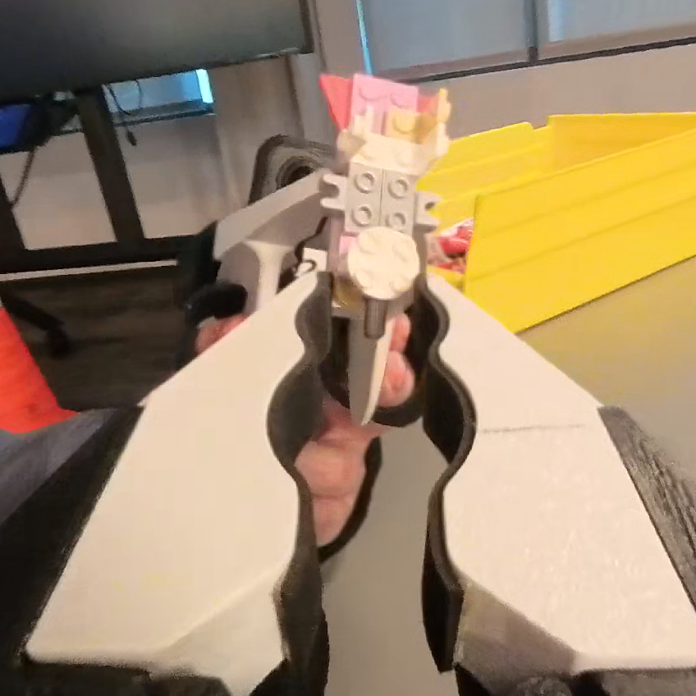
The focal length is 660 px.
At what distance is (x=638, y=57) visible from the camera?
8.639ft

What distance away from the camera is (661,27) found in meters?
2.638

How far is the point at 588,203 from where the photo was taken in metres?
0.427

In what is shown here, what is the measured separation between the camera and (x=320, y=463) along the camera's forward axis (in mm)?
232

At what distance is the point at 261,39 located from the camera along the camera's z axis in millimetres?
1500

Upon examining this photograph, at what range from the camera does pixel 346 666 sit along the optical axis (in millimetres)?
222

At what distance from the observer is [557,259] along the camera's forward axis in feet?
1.414

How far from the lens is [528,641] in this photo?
66mm

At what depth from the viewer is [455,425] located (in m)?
0.098
